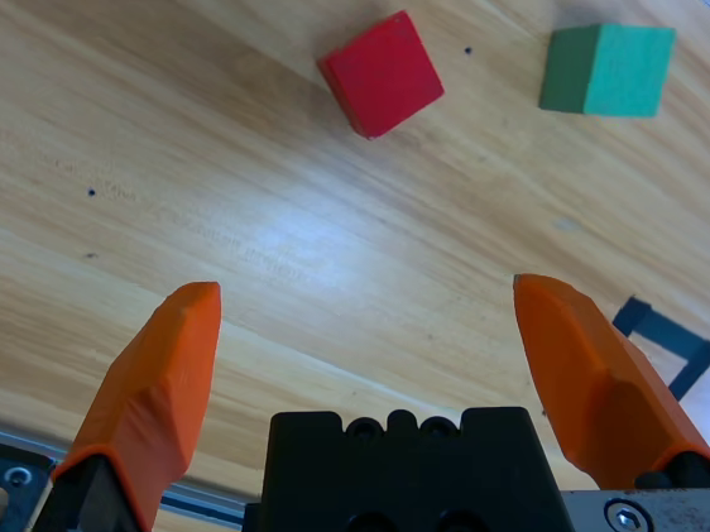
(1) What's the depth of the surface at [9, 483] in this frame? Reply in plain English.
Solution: Estimated at 267 millimeters.
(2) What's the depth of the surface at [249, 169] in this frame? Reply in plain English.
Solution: Estimated at 259 millimeters.
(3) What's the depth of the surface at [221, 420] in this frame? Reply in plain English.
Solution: Estimated at 310 millimeters.
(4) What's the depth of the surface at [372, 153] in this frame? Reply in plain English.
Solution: Estimated at 269 millimeters.
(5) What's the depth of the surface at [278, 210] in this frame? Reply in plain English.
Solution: Estimated at 269 millimeters.
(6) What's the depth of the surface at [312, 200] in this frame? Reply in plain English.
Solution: Estimated at 271 millimeters.
